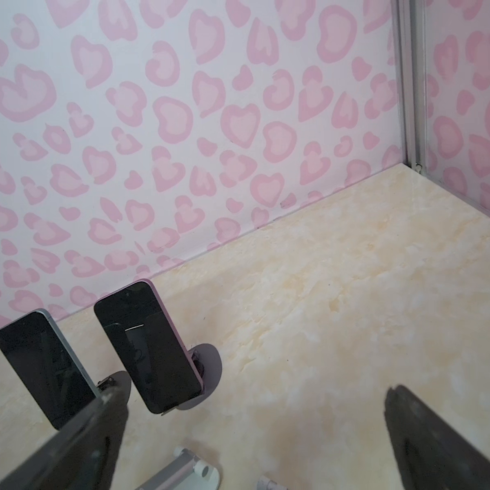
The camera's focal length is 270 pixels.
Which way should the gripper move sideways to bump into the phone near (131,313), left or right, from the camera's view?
left
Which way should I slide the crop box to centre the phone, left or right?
left
